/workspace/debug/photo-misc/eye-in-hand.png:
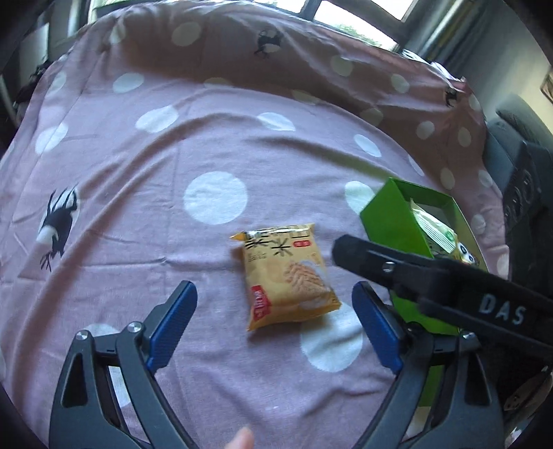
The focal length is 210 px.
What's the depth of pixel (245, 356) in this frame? 139mm.
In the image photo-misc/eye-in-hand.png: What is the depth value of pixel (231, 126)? 282mm.
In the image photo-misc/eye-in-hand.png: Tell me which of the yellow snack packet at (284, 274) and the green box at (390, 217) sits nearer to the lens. The yellow snack packet.
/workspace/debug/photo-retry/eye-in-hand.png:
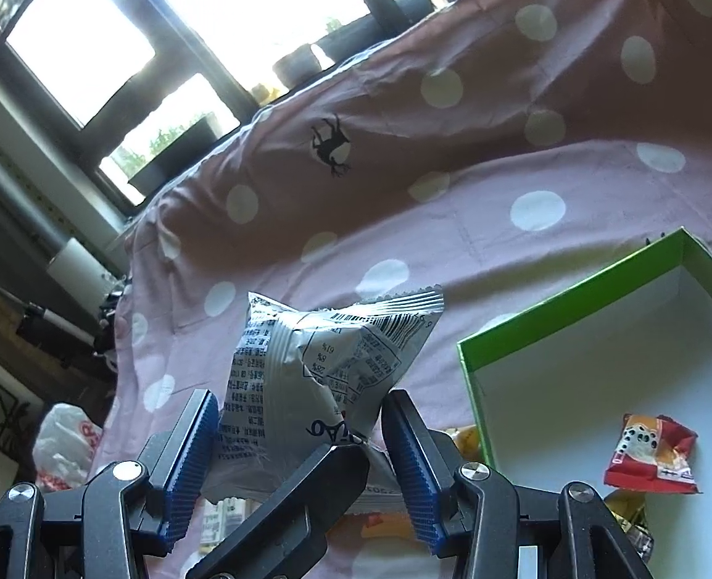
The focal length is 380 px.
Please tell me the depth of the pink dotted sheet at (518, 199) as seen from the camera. 417mm.
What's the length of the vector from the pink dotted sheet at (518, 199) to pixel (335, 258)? 265mm.
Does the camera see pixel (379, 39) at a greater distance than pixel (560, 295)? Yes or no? Yes.
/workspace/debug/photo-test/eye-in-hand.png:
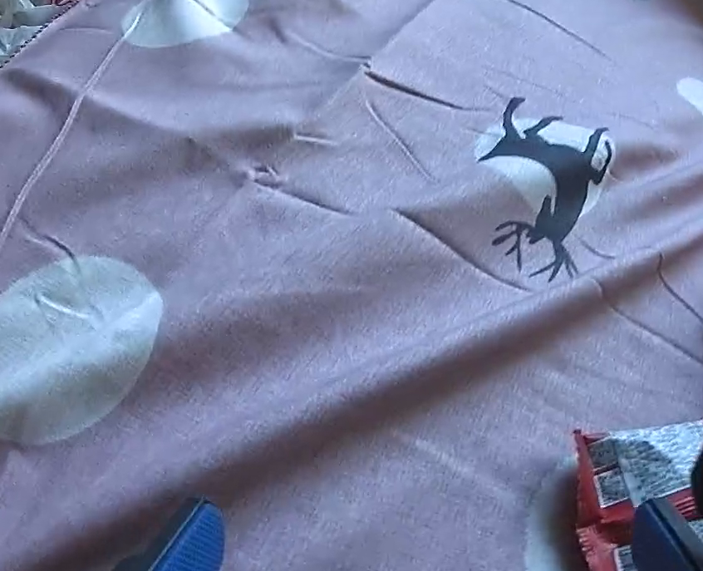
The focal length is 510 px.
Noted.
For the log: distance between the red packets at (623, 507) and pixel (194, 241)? 156mm.
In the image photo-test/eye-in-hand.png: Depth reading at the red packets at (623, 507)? 125mm.
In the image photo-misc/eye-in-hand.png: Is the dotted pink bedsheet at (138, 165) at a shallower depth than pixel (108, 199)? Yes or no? No.
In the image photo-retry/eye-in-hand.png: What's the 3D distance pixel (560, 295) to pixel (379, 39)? 1143mm.
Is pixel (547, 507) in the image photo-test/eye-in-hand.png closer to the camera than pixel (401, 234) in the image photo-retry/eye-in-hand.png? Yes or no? Yes.
